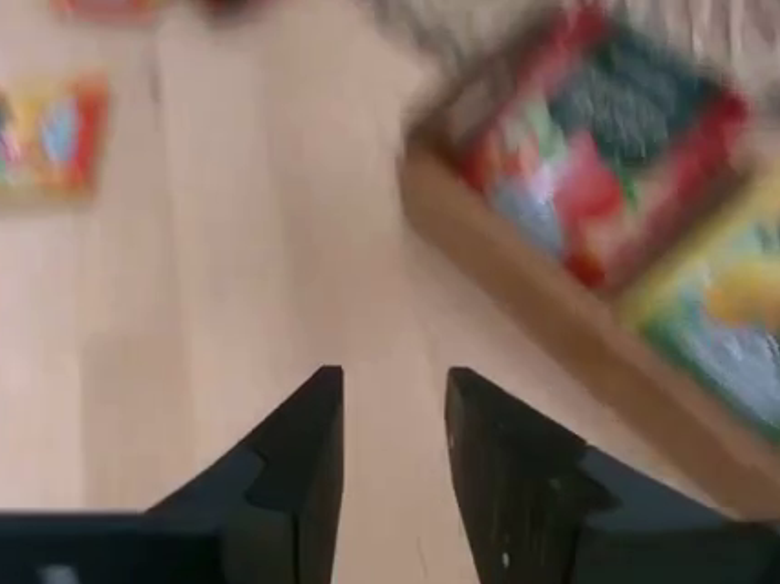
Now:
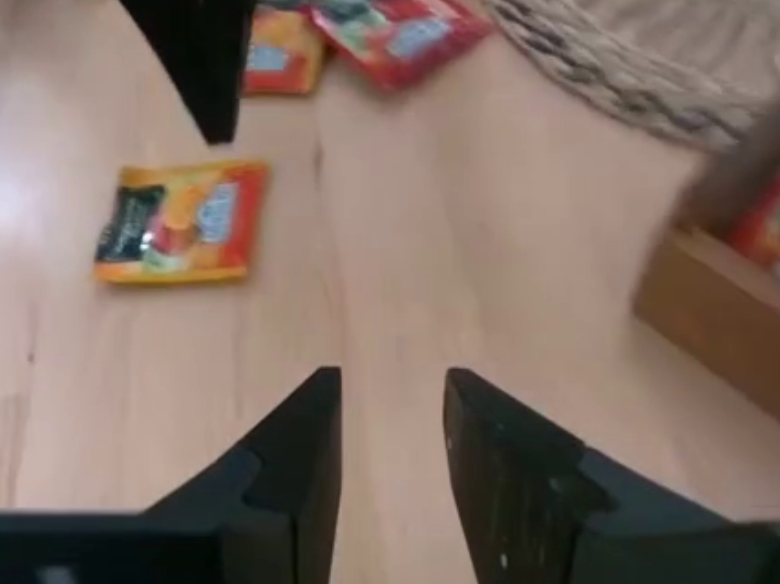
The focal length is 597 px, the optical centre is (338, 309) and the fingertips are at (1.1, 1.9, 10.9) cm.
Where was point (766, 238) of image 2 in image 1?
[483, 164]
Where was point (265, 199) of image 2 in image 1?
[105, 119]
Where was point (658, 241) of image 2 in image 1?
[399, 165]
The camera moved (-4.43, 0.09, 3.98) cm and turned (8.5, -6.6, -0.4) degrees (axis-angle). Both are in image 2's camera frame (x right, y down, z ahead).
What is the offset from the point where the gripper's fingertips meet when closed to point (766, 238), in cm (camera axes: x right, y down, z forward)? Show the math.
Match in image 1: (483, 164)
Lens distortion: small
Corrected for the turn = (483, 164) rotated by (-8.5, 6.6, 0.4) degrees = (554, 253)
Shift in x = 554 − 766 = -212 px
Pixels from centre = 554 − 338 = 216 px
Depth = (focal length × move right − pixels from centre × move ahead) ÷ shift = (597 × (-4.43) − 216 × 3.98) ÷ (-212) = (-2644.71 − 859.68) ÷ (-212) = -3504.39 ÷ (-212) = 16.5 cm
Right of the camera ≈ 12.0 cm
Down from the camera ≈ -2.0 cm
Offset = (right, down, depth) − fingertips = (12.0, -2.0, 16.5) − (1.1, 1.9, 10.9) = (10.9, -3.9, 5.6) cm
Is that point where the fingertips would close? no
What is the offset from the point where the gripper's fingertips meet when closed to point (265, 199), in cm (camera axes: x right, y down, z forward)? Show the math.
Match in image 1: (105, 119)
Lens distortion: small
Corrected for the turn = (105, 119) rotated by (-8.5, 6.6, 0.4) degrees = (189, 217)
Shift in x = 189 − 265 = -76 px
Pixels from centre = 189 − 338 = -149 px
Depth = (focal length × move right − pixels from centre × move ahead) ÷ shift = (597 × (-4.43) − (-149) × 3.98) ÷ (-76) = (-2644.71 − (-593.02)) ÷ (-76) = -2051.69 ÷ (-76) = 27.0 cm
Right of the camera = (x − centre x) × depth ÷ focal length = (265 − 338) × 27.0 ÷ 597 = -3.3 cm
Down from the camera = (y − centre y) × depth ÷ focal length = (199 − 309) × 27.0 ÷ 597 = -5.0 cm
Offset = (right, down, depth) − fingertips = (-3.3, -5.0, 27.0) − (1.1, 1.9, 10.9) = (-4.4, -6.9, 16.1) cm
Is that point where the fingertips would close? no
